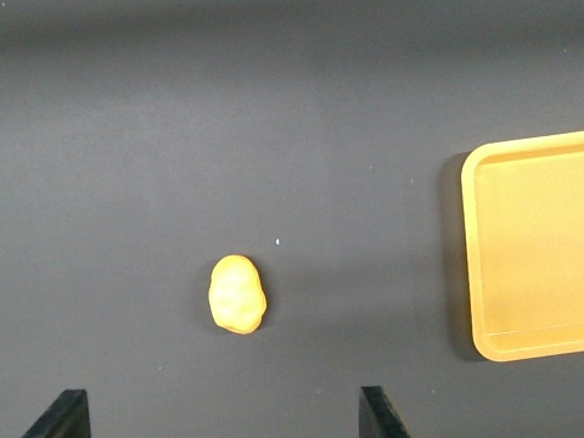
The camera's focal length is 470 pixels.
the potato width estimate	7.0 centimetres
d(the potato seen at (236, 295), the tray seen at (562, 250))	40.6 centimetres
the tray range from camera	57.8 centimetres
